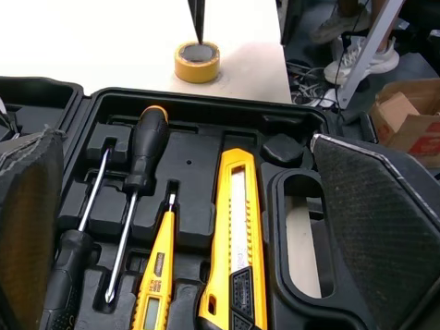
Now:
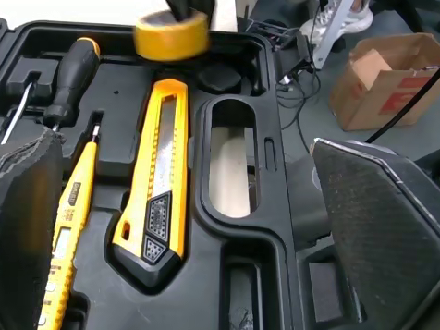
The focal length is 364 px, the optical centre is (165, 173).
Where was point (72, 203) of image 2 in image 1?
[158, 274]
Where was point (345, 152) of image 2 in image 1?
on the gripper
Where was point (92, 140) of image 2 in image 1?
[170, 209]
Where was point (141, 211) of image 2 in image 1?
[225, 285]
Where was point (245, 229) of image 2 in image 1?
[326, 310]
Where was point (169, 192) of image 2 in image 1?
[249, 267]
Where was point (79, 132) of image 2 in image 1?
[159, 202]
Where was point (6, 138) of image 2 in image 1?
[89, 205]
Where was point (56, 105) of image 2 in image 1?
[136, 175]
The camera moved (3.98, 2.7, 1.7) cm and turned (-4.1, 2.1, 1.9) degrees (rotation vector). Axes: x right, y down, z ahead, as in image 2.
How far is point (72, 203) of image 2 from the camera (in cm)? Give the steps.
Same point in image 1: (158, 274)
Lens distortion: small
Without the rotation = (158, 274) rotated by (4.1, -2.1, -1.9) degrees = (148, 247)
Disparity in x = 148 - 72 = 76 px
Pixels from centre = 148 - 165 = -17 px
Depth = (focal length * move right - pixels from centre * move ahead) / disparity = (364 * 3.98 - (-17) * 1.7) / 76 = (1448.72 - (-28.9)) / 76 = 1477.62 / 76 = 19.4 cm
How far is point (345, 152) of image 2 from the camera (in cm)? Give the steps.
Same point in image 1: it moves with the camera, so can't triangulate
Estimated depth ~ 8.5 cm
